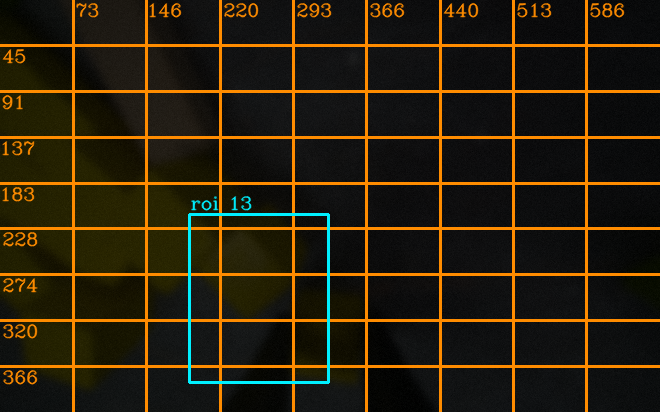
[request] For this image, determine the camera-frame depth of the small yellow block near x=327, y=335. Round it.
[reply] Estimated at 9 cm.
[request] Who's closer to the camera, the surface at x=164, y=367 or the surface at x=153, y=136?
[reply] It's the surface at x=153, y=136.
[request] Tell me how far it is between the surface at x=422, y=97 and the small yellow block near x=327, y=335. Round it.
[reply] Best guess: 9 cm.
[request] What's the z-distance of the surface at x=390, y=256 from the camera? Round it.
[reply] The surface at x=390, y=256 sits about 10 cm away.
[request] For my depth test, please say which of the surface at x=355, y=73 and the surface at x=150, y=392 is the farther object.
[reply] The surface at x=150, y=392 is further away.
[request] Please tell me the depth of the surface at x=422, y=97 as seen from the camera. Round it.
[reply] The depth is 8 cm.
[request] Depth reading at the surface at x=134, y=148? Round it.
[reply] Looks like 9 cm.
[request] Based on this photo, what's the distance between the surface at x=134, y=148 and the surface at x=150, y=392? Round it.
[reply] The distance is about 14 cm.
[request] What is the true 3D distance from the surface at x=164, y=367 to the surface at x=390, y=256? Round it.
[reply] I'd say 14 cm.
